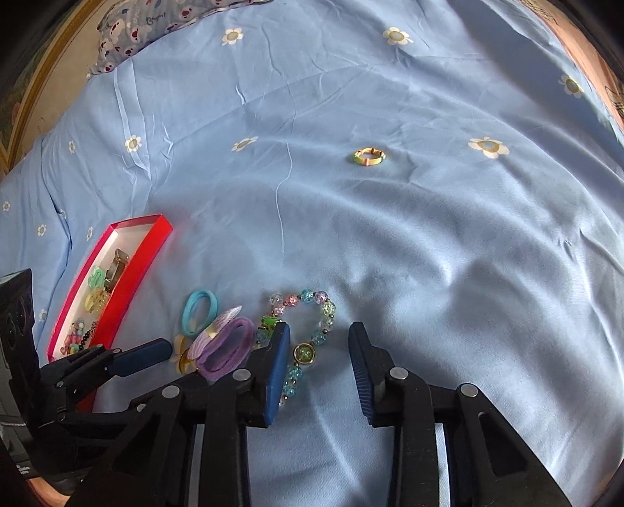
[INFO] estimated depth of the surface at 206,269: 19.0 centimeters
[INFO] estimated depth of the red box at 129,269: 21.7 centimeters
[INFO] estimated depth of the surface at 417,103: 25.7 centimeters
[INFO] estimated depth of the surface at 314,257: 15.8 centimeters
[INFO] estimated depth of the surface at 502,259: 10.9 centimeters
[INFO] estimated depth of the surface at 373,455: 7.9 centimeters
